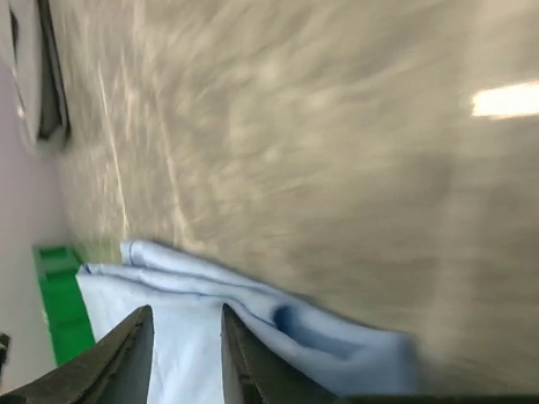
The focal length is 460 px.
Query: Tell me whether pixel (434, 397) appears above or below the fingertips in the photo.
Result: below
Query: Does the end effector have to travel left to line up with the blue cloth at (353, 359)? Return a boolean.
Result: false
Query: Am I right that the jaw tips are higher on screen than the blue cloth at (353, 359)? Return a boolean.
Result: true
